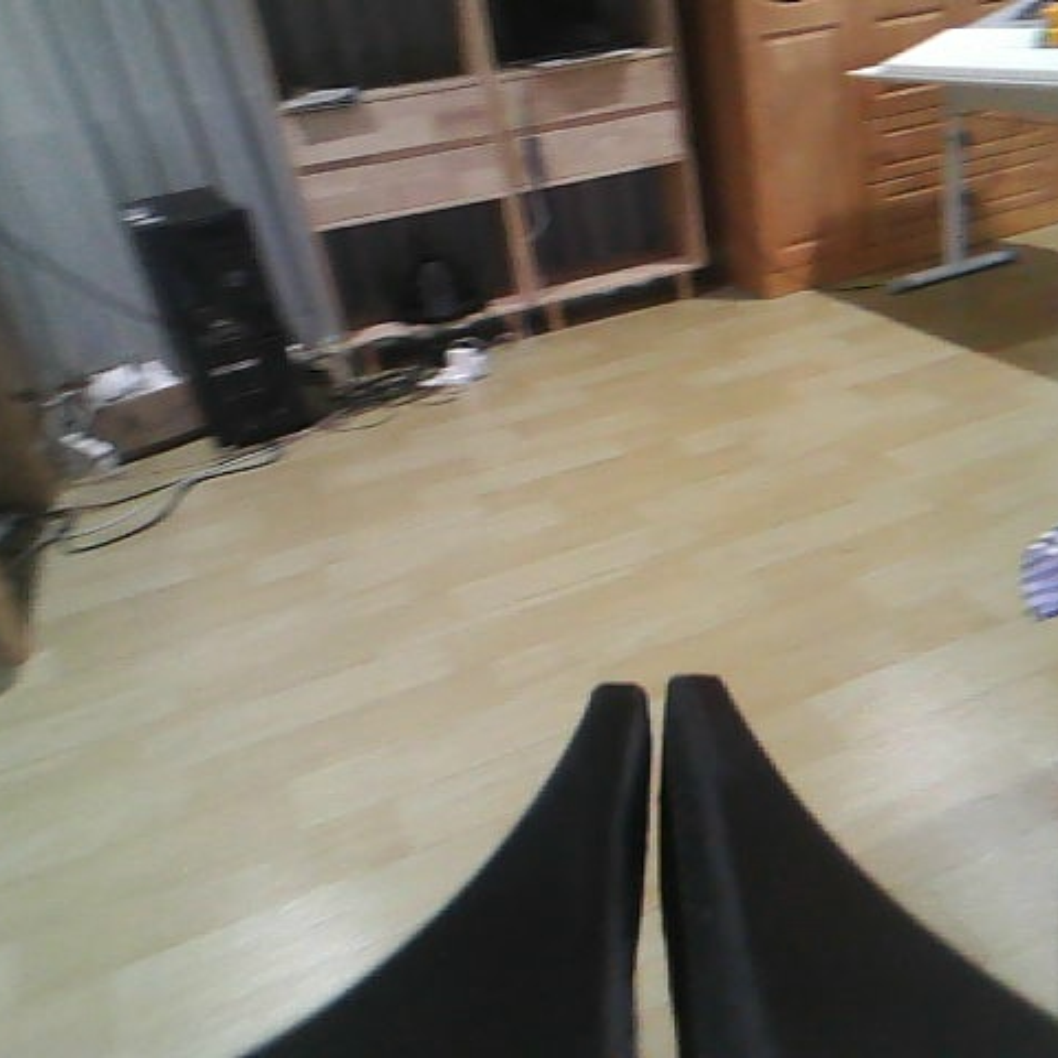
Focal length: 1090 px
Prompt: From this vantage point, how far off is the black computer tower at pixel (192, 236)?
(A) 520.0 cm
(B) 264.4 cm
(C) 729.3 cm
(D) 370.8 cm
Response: B

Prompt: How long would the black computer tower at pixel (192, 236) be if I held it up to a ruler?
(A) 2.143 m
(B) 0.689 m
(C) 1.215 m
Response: B

